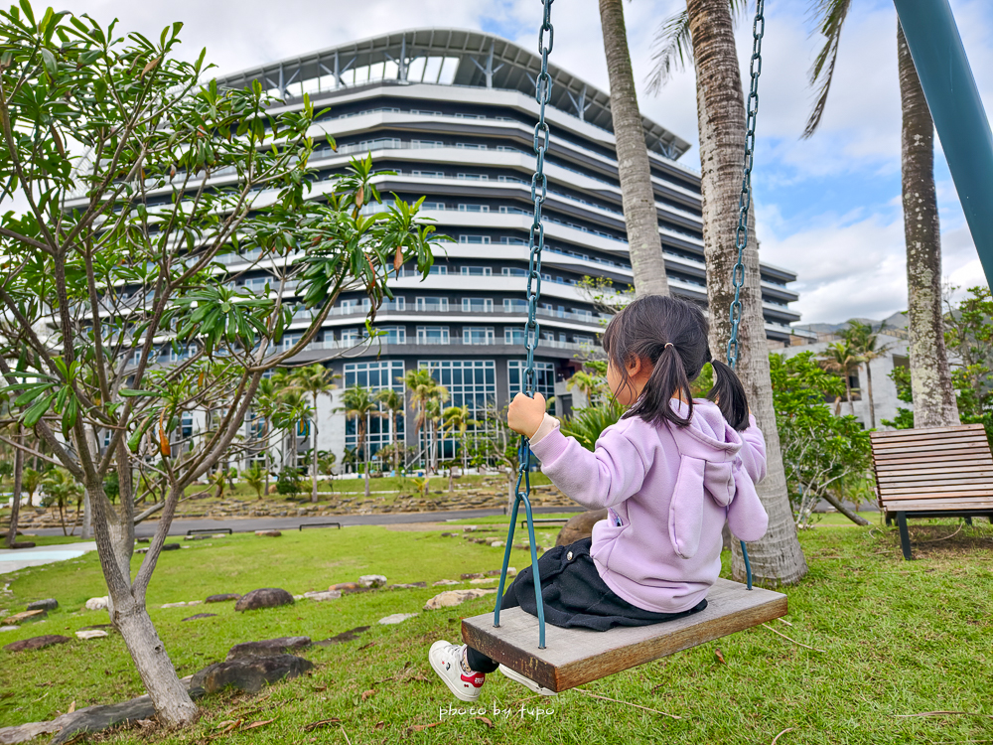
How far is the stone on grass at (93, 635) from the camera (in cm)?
670.3
